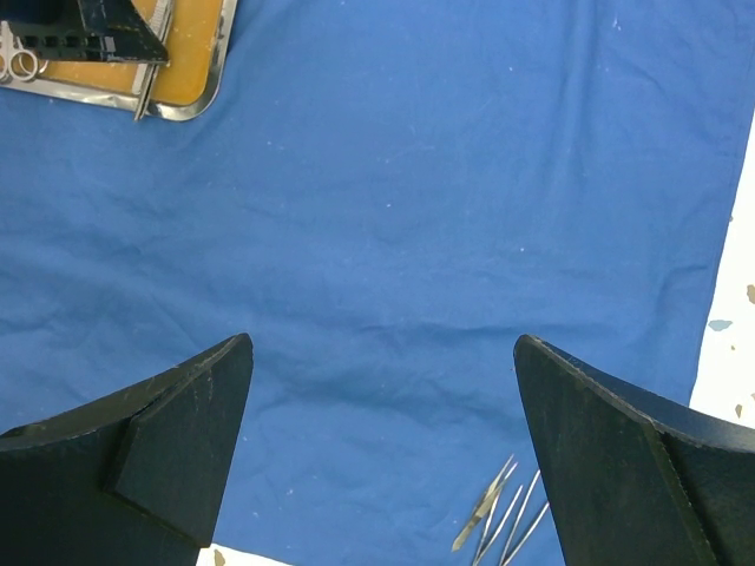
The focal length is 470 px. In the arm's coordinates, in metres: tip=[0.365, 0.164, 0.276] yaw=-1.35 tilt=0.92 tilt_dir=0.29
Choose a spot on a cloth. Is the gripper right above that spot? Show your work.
Cloth: at (415, 183)
Where the gripper would land: (411, 322)
Gap right in the image ≈ 0.005 m
Gap up in the image ≈ 0.121 m
Image right, in the arm's axes = (cos(yaw), sin(yaw)) = (cos(-1.35), sin(-1.35)) = (0.219, -0.976)
Image up, in the arm's axes = (-sin(yaw), cos(yaw)) = (0.976, 0.219)
Move = gap right * image right + gap up * image up = 0.005 * (0.219, -0.976) + 0.121 * (0.976, 0.219) = (0.119, 0.022) m
Target = tip + move = (0.365, 0.164) + (0.119, 0.022) = (0.484, 0.186) m
Distance to move = sqrt(0.119^2 + 0.022^2) = 0.121 m
Lined up (within 0.02 m)? 0.121 >= 0.02, so no
